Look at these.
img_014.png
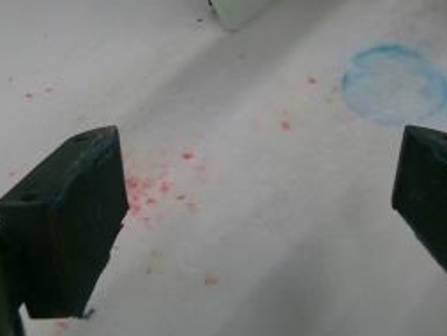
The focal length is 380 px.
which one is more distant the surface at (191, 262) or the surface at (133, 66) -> the surface at (133, 66)
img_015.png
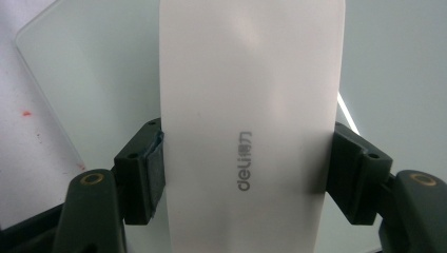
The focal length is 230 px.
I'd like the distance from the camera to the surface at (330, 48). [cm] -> 7.9 cm
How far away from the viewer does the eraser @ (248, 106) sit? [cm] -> 8.1 cm
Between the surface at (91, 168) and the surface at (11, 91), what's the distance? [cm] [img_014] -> 17.3 cm
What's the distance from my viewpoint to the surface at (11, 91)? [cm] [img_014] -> 22.9 cm
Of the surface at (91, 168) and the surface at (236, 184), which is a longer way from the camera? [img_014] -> the surface at (236, 184)
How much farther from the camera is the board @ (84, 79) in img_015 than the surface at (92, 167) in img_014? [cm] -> 4.8 cm
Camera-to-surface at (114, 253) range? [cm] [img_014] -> 15.5 cm
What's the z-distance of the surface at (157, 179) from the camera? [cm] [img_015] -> 7.9 cm
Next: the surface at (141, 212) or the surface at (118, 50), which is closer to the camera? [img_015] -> the surface at (141, 212)
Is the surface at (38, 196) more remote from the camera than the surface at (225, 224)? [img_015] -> yes
